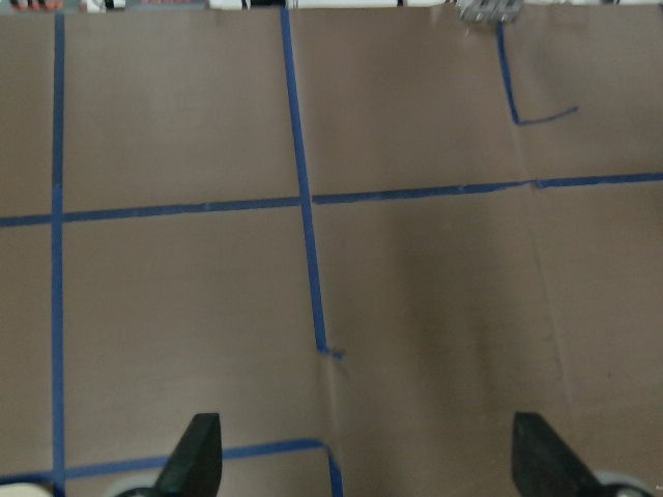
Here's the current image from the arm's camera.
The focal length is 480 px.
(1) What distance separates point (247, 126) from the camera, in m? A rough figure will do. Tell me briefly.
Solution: Relative to the camera, point (247, 126) sits at a depth of 0.47 metres.
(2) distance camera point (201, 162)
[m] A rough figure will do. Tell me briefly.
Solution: Point (201, 162) appears at a camera distance of 0.47 metres.
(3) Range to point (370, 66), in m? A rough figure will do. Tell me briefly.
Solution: Point (370, 66) sits 0.48 metres from the camera.
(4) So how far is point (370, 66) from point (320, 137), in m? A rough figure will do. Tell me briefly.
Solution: Point (370, 66) and point (320, 137) sit about 0.09 metres from each other.
